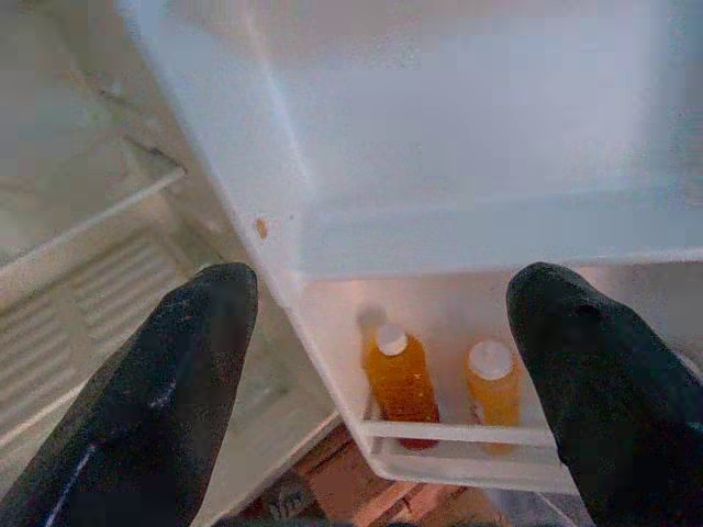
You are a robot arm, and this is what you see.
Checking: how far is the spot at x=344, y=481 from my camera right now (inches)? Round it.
It's roughly 26 inches from the lens.
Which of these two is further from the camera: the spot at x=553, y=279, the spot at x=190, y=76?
That's the spot at x=190, y=76.
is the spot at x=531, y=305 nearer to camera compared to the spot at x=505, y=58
Yep
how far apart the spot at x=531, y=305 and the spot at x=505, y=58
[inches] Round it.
Roughly 8 inches in a straight line.
